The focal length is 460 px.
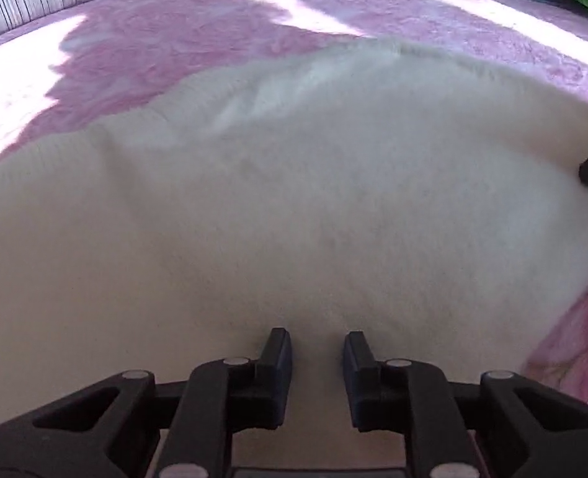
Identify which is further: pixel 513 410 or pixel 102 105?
pixel 102 105

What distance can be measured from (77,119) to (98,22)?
0.942 ft

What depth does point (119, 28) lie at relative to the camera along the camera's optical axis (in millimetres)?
505

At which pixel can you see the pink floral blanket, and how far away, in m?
[143, 22], 0.514 m

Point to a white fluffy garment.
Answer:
[304, 208]

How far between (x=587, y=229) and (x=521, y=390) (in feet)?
0.527

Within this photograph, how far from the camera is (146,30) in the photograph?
1.603 feet

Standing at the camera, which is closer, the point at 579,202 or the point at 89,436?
the point at 89,436

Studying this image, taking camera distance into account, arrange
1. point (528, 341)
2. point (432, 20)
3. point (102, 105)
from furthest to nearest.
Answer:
point (432, 20) → point (102, 105) → point (528, 341)

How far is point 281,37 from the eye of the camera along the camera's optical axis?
0.440 metres

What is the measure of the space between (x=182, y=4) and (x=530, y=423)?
629mm

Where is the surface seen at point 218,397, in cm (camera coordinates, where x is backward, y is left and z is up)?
(-8.6, 1.5, -3.1)

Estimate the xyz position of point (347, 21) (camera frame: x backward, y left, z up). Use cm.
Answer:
(-47.5, -5.7, 24.2)

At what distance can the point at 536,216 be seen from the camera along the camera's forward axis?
20.7 cm

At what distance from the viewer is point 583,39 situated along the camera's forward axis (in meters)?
0.463

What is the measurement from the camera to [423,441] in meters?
0.068

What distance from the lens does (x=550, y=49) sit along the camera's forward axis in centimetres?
42.6

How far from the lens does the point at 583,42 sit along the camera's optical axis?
0.454m

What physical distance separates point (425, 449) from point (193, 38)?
480 millimetres
